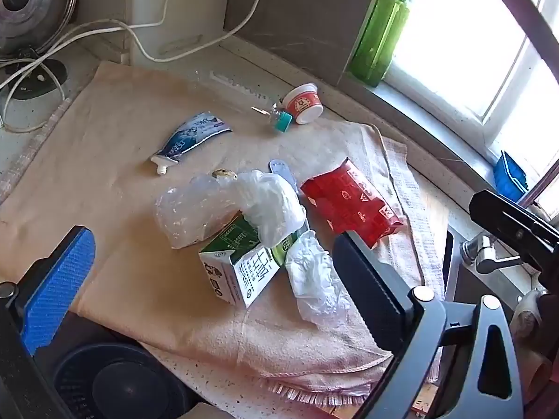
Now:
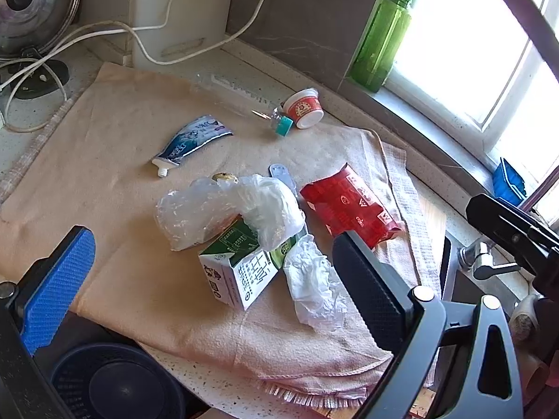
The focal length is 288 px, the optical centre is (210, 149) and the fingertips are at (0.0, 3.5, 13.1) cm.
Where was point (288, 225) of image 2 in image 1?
[289, 221]
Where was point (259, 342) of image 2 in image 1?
[261, 340]
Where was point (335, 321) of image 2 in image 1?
[338, 317]
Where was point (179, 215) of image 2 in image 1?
[179, 212]
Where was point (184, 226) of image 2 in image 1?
[184, 223]
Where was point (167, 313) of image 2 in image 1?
[168, 312]
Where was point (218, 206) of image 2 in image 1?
[217, 203]
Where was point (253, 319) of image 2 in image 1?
[255, 317]
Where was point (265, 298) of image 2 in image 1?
[267, 295]
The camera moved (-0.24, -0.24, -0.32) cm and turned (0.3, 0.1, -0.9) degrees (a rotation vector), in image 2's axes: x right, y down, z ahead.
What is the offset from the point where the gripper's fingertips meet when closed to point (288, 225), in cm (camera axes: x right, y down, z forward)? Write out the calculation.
Same point in image 1: (289, 221)
Lens distortion: small
Corrected for the turn = (289, 221) rotated by (-0.3, -0.1, 0.9) degrees = (287, 224)
Disparity in x = 287 - 288 = -1 px, too small to triangulate
Depth by eye ≈ 23.7 cm
Right of the camera ≈ 6.7 cm
Down from the camera ≈ 6.6 cm
Offset = (right, down, depth) - fingertips = (6.7, 6.6, 23.7) - (0.0, 3.5, 13.1) = (6.7, 3.1, 10.6) cm
Would the fingertips close on that exact spot? no
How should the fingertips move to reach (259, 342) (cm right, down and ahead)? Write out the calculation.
Same point in image 1: (261, 340)
Lens distortion: too large to triangulate
Depth by eye ≈ 23.2 cm
Right of the camera ≈ 4.7 cm
Down from the camera ≈ 18.8 cm
Offset = (right, down, depth) - fingertips = (4.7, 18.8, 23.2) - (0.0, 3.5, 13.1) = (4.7, 15.3, 10.1) cm
Would the fingertips close on that exact spot? no
